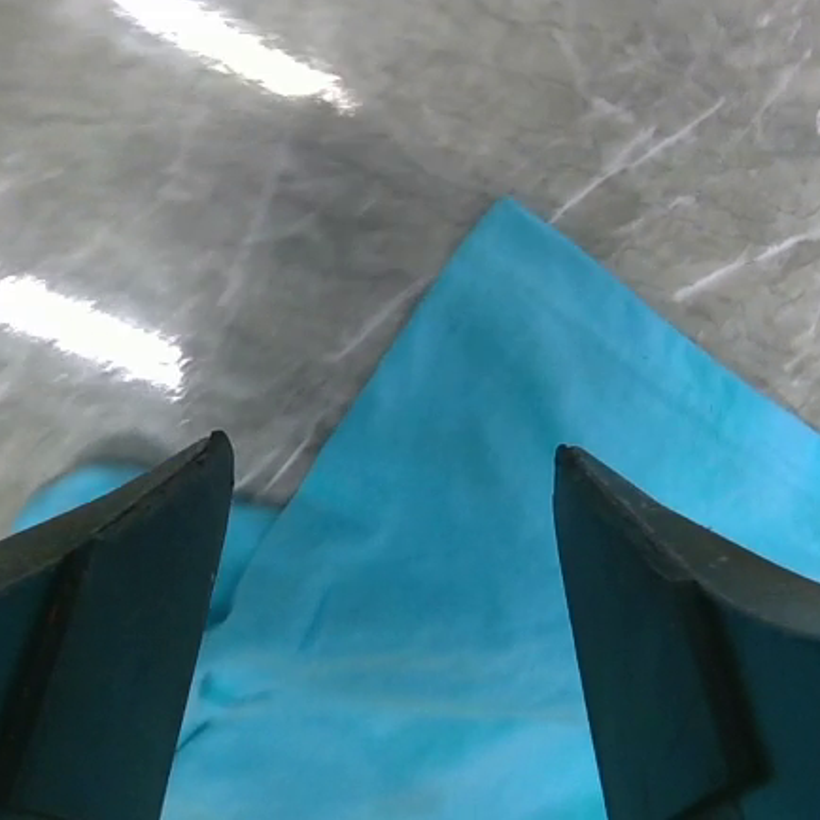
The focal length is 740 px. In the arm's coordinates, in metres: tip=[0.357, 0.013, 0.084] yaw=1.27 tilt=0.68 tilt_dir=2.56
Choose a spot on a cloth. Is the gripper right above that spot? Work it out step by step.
Cloth: at (388, 673)
Going straight down, the gripper lands at: (352, 379)
Gap right in the image ≈ 0.008 m
Gap up in the image ≈ -0.090 m
Image right, in the arm's axes = (cos(yaw), sin(yaw)) = (cos(1.27), sin(1.27)) = (0.296, 0.955)
Image up, in the arm's axes = (-sin(yaw), cos(yaw)) = (-0.955, 0.296)
Move = gap right * image right + gap up * image up = 0.008 * (0.296, 0.955) + (-0.090) * (-0.955, 0.296) = (0.088, -0.019) m
Goal = tip + move = (0.357, 0.013) + (0.088, -0.019) = (0.445, -0.006) m
Length of the move = sqrt(0.088^2 + (-0.019)^2) = 0.090 m
Lined up (within 0.02 m)? 0.090 >= 0.02, so no
